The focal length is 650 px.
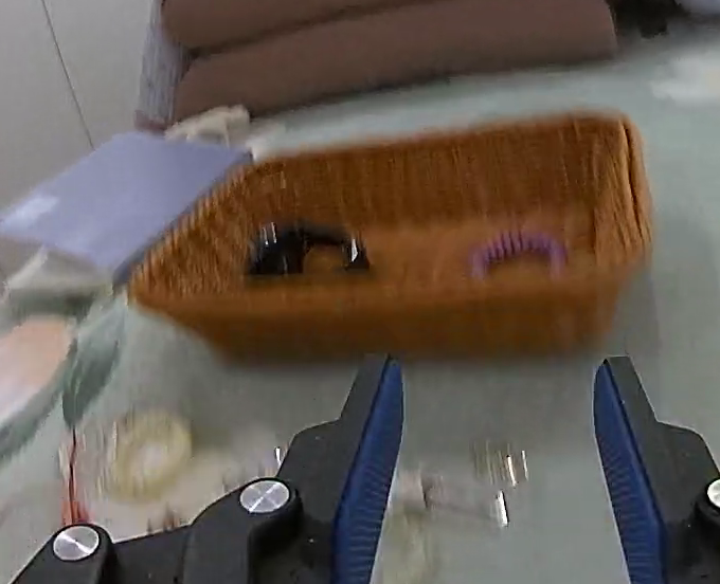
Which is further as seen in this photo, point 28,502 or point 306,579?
point 28,502

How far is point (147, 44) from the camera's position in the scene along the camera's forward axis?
34.73 inches

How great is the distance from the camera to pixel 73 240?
54.4cm

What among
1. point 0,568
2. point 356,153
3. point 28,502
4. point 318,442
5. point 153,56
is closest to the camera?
point 318,442

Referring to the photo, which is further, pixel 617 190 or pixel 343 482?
pixel 617 190

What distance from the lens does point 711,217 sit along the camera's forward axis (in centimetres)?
35.9

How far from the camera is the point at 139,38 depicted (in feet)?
5.389

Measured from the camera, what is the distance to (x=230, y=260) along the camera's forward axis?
439 mm

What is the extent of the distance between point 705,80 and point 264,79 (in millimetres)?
545

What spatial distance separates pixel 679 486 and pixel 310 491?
0.049 metres

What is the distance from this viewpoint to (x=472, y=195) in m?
0.429

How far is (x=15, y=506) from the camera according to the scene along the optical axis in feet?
1.092

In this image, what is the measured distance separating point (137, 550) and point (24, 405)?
16.02 inches

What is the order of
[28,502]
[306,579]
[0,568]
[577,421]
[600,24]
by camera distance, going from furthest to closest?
1. [600,24]
2. [28,502]
3. [0,568]
4. [577,421]
5. [306,579]

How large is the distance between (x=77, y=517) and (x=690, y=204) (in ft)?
1.355

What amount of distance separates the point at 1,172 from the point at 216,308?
1.222 m

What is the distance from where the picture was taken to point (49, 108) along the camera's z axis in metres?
1.387

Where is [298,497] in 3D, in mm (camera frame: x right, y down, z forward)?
(-9, 26, 81)

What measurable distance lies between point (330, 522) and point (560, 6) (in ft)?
2.412

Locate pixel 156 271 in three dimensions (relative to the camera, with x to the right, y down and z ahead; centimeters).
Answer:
(-12.4, -1.0, 38.3)

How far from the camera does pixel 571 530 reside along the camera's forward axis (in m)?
0.226

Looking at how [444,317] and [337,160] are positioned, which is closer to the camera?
[444,317]

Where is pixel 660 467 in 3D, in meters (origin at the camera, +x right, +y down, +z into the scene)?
(0.040, 0.026, 0.081)
